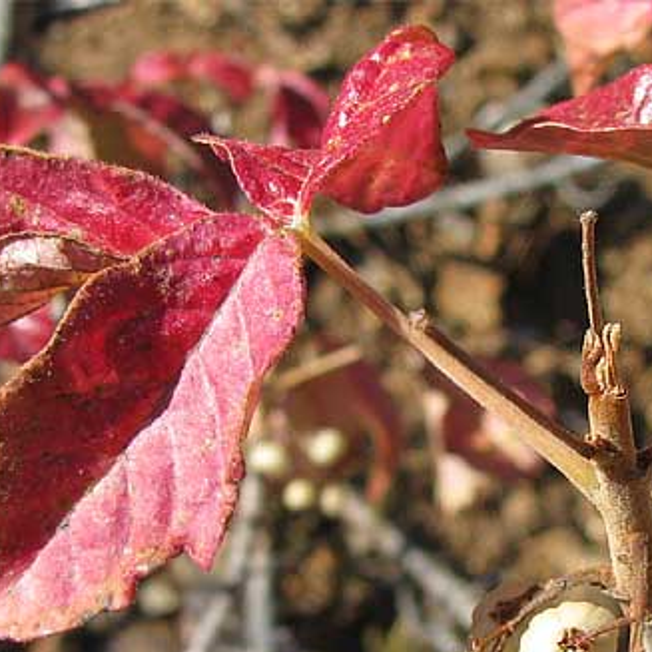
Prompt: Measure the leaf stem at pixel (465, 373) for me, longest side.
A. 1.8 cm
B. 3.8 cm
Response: A. 1.8 cm

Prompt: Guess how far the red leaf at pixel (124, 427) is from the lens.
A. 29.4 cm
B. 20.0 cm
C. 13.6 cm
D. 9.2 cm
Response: D. 9.2 cm

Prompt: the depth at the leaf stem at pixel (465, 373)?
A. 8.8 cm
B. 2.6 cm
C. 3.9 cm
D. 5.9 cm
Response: A. 8.8 cm

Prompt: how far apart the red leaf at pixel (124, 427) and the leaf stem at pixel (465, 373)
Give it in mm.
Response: 17 mm

